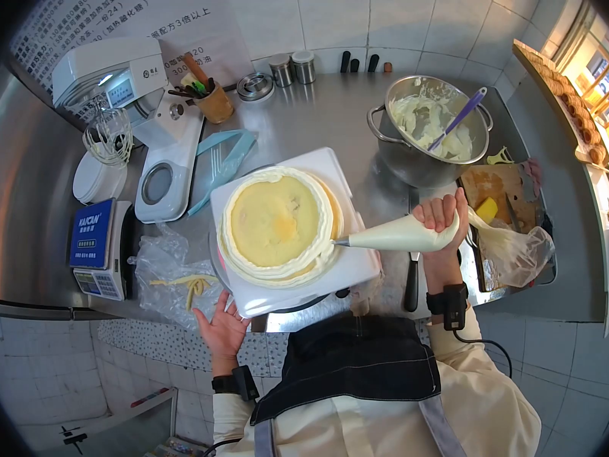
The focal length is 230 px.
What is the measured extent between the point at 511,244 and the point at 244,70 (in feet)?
2.847

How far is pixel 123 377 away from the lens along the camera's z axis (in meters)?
1.234

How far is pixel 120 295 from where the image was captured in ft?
1.772

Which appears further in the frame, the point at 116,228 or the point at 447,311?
the point at 116,228

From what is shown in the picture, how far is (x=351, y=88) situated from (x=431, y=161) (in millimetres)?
503

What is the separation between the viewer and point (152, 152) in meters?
0.645

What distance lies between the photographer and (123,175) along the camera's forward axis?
2.188ft

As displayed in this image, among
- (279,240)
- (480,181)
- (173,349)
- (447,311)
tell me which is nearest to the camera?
(447,311)

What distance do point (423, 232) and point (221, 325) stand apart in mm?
397

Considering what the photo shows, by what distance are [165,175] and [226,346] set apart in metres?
0.526

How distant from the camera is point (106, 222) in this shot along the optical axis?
0.526 m

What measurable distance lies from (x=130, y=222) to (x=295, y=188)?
63.1cm

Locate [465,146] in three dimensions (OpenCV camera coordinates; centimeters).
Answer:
(38.1, -19.7, 43.3)

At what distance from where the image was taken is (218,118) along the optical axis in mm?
653

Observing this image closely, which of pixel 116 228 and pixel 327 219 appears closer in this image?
pixel 327 219

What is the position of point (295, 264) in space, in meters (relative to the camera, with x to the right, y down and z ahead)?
(-0.014, 0.052, 0.339)

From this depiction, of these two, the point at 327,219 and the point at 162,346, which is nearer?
the point at 327,219

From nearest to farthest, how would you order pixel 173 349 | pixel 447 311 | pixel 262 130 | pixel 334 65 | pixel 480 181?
pixel 447 311, pixel 480 181, pixel 334 65, pixel 262 130, pixel 173 349

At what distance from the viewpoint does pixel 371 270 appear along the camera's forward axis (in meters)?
0.397

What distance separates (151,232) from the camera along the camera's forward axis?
726mm

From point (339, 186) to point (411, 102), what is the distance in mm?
311

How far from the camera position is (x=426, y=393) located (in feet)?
0.533

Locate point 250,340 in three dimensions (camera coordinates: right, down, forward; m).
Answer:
(-0.324, 0.657, 1.241)
